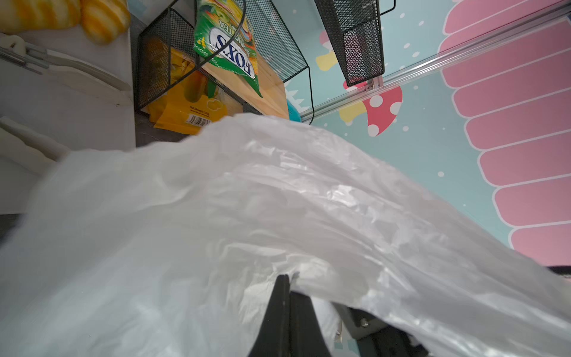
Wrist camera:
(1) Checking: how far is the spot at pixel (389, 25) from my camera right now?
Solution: ~555 mm
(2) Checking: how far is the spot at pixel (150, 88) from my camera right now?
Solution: ~340 mm
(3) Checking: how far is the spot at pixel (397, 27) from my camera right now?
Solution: ~564 mm
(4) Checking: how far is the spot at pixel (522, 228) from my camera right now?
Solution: ~535 mm
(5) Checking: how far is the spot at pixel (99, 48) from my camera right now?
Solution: ~316 mm
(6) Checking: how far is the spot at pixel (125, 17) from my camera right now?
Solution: ~335 mm
